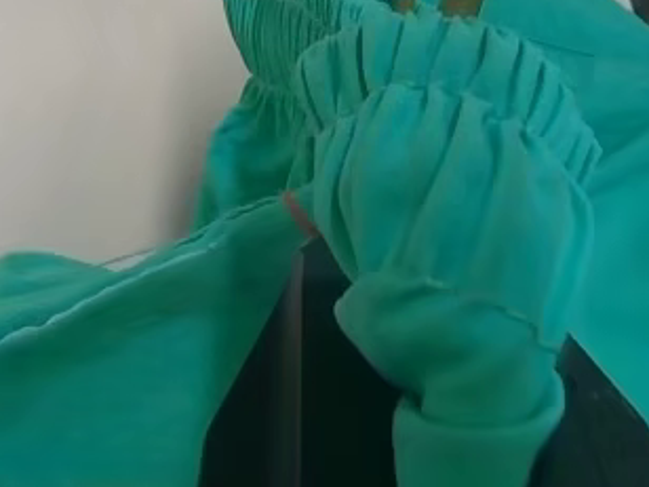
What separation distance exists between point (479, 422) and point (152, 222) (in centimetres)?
21.5

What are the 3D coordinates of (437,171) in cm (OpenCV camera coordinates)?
(0.8, -0.5, 6.2)

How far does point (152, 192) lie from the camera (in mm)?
269

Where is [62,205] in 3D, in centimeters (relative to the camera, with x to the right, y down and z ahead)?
(-8.3, -1.2, 26.5)

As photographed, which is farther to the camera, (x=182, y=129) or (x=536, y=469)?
(x=182, y=129)

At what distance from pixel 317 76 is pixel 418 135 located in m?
0.014

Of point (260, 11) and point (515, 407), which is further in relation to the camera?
point (260, 11)

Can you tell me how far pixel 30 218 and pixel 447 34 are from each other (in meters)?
0.219

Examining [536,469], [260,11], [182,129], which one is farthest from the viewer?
[182,129]

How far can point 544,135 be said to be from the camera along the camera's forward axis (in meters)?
0.066

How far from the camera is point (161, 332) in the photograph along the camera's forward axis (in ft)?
0.358

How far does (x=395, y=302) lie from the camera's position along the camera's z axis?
0.202ft

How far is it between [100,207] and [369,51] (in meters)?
0.209

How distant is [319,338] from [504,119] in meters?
0.022

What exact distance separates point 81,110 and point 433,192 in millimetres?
243

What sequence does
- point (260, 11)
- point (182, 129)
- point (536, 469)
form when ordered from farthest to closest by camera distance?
point (182, 129) > point (260, 11) > point (536, 469)

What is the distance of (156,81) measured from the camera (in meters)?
0.292

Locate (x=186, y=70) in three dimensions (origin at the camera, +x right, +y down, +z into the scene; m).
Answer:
(-0.049, -0.062, 0.295)

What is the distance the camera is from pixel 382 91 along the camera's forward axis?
0.216 ft

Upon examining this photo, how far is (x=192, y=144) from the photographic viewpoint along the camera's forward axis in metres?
0.279

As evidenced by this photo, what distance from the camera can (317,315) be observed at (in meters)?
0.068

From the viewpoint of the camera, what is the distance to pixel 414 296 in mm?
61
